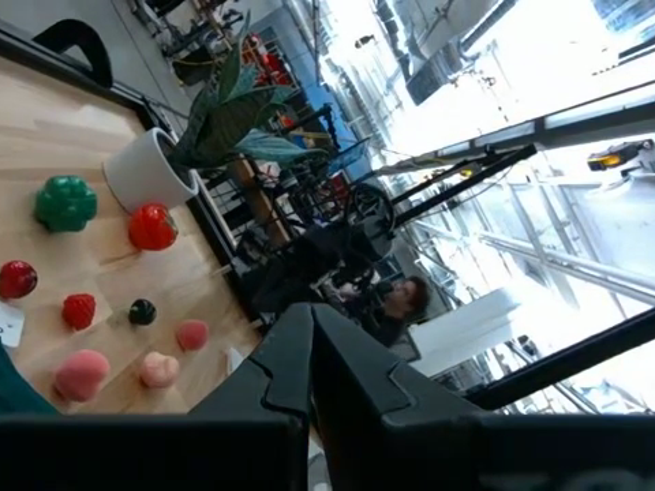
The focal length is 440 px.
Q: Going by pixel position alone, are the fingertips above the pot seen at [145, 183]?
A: no
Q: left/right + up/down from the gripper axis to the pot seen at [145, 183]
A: left by 6.5 inches, down by 1.9 inches
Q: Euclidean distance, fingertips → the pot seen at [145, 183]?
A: 17.7 inches
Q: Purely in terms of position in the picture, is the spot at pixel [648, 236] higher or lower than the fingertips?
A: higher
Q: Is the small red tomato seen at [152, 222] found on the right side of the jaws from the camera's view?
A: no
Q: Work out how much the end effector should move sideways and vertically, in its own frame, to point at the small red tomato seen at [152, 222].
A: left by 5.9 inches, down by 3.3 inches
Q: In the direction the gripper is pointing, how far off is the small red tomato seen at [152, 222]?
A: 14.8 inches
